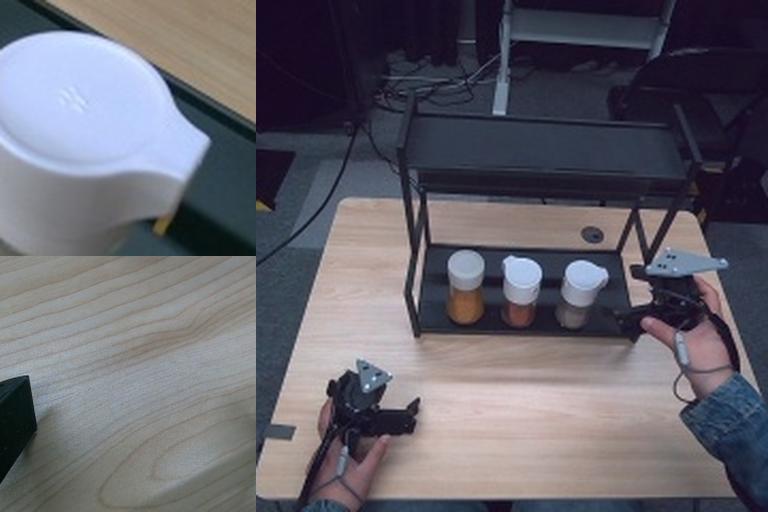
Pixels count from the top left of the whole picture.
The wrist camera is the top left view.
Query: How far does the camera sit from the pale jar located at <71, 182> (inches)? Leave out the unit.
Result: 6.1
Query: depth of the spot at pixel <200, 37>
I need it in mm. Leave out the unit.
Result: 427
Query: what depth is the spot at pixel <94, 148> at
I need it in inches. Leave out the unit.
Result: 6.3
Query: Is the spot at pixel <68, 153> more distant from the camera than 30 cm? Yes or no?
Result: no
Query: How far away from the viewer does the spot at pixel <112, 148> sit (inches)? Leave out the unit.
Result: 6.3
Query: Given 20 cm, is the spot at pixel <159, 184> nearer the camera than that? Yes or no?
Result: yes
